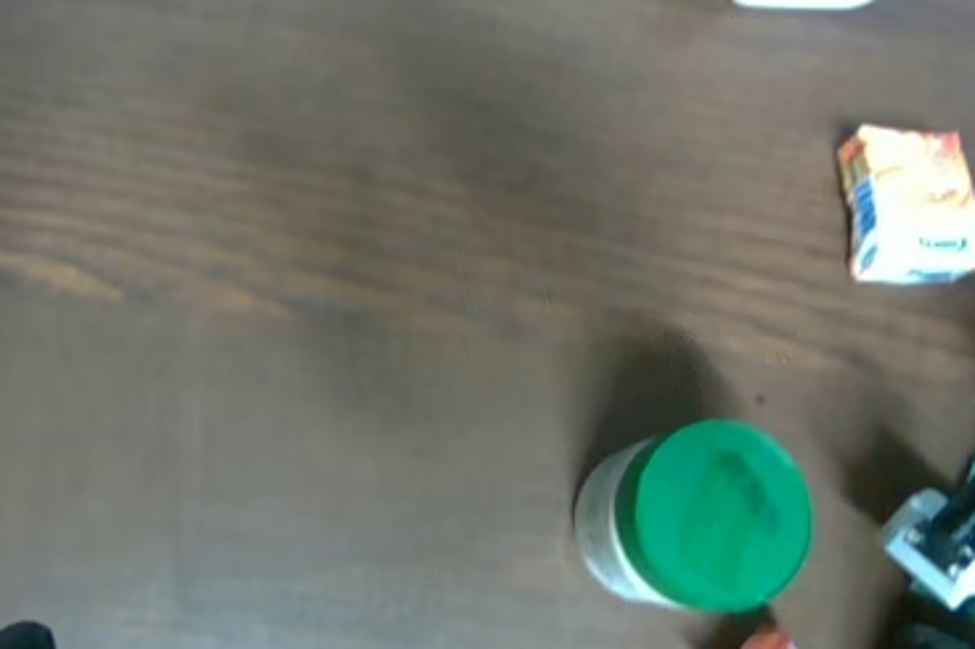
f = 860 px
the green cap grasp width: 6.7cm
